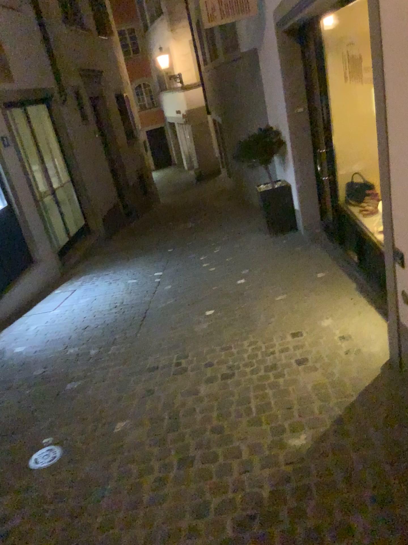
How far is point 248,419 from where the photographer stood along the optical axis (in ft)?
8.11

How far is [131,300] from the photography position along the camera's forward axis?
4996 mm

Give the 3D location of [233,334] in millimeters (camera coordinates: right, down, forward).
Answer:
(245, 537, 3592)

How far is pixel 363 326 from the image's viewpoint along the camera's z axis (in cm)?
325

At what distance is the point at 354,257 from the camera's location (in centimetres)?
405

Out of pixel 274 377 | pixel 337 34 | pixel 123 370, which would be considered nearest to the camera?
pixel 274 377

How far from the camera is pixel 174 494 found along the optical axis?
207 centimetres

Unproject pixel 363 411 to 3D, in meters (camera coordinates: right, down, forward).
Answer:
(0.82, 0.73, 2.30)

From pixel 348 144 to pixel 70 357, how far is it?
11.0ft

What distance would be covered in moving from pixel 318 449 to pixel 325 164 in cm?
341

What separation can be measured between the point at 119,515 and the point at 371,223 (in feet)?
9.68

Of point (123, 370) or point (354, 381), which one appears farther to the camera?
point (123, 370)

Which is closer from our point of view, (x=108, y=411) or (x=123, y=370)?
(x=108, y=411)

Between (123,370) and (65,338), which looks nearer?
(123,370)

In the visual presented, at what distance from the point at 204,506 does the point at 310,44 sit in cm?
414

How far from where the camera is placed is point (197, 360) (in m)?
3.31

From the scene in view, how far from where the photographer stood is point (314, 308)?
372 cm

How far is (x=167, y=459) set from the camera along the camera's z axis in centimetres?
230

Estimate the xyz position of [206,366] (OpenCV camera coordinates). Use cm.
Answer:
(2, 70, 318)

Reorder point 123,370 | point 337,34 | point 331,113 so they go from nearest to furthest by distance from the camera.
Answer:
1. point 123,370
2. point 337,34
3. point 331,113

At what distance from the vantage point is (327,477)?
1.95 metres

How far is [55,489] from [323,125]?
4.01m

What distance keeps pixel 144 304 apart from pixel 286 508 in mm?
3165
